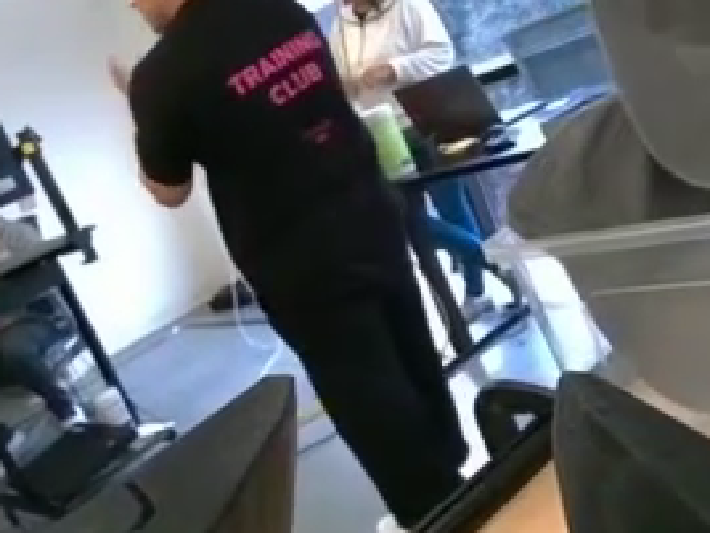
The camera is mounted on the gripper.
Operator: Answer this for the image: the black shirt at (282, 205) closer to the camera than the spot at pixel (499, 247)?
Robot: No.
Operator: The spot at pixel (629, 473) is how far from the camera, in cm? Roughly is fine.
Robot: 8 centimeters.
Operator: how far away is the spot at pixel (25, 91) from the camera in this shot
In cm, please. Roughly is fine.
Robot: 455 centimeters.
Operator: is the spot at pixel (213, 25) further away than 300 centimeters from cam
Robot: No.
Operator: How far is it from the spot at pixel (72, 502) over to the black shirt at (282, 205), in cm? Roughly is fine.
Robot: 211 centimeters.
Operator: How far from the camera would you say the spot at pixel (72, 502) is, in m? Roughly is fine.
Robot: 3.22 meters.
